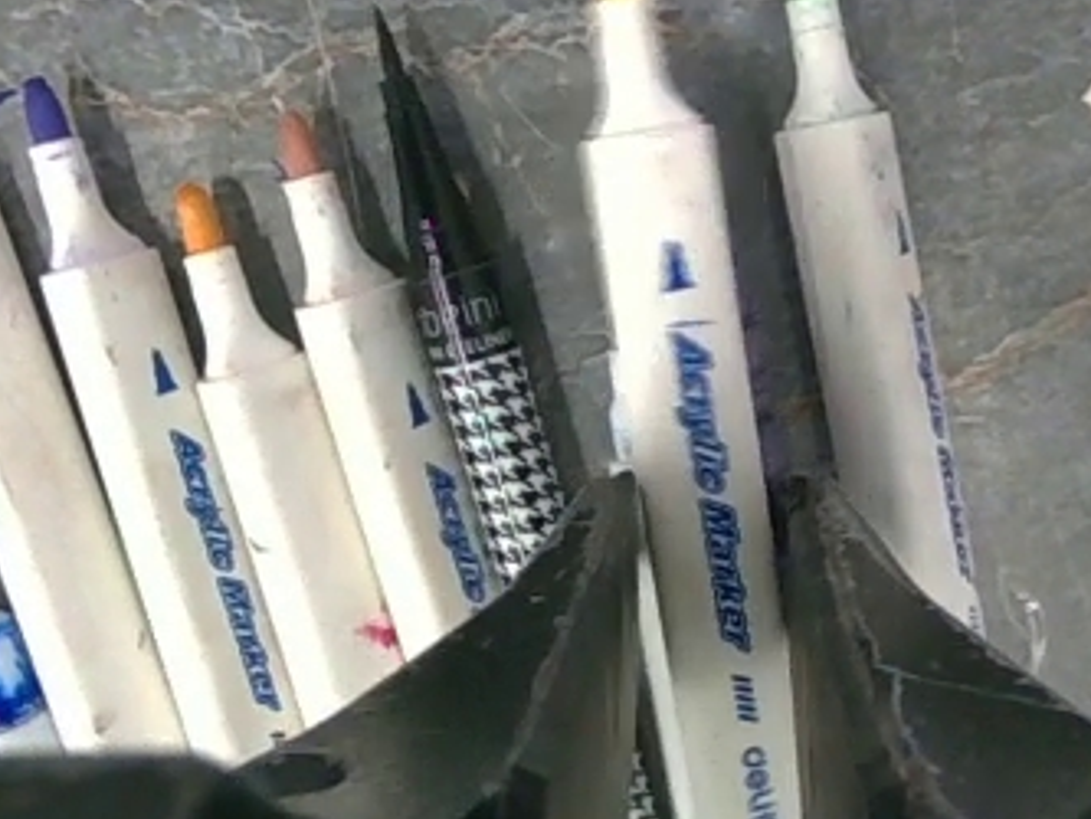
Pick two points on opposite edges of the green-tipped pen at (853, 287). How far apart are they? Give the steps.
Physical span ≈ 1.3 cm
Endpoints: (802, 297), (918, 276)
Span in the image = √((918 − 802)² + (297 − 276)²) = 118 px
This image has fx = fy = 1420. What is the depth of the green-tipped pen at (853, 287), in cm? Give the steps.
Distance = focal length × physical span / span in the image = 1420 × 1.3 / 118 = 15.6 cm
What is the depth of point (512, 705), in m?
0.087
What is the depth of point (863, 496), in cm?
15.7
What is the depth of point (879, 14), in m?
0.156
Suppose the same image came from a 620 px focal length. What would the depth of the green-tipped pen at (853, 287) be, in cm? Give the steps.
Distance = focal length × physical span / span in the image = 620 × 1.3 / 118 = 6.8 cm
